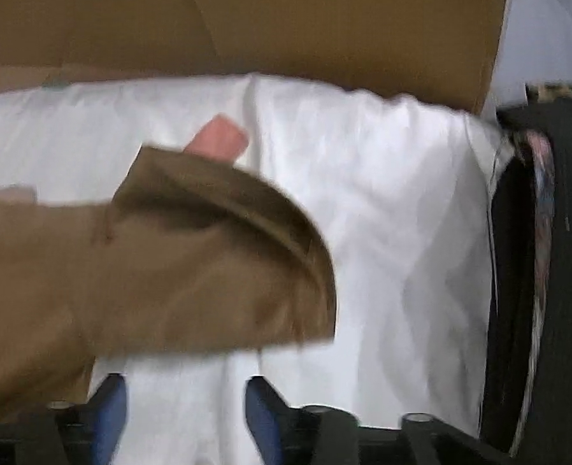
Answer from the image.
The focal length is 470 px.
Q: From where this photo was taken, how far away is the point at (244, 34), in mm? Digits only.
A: 384
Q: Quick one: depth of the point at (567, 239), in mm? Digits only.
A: 163
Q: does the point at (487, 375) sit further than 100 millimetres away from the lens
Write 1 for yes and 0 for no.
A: 1
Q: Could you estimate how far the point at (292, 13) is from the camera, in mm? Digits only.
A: 348
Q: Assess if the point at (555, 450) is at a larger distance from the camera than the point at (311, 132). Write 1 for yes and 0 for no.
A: 0
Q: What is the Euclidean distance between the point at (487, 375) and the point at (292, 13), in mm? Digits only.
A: 290
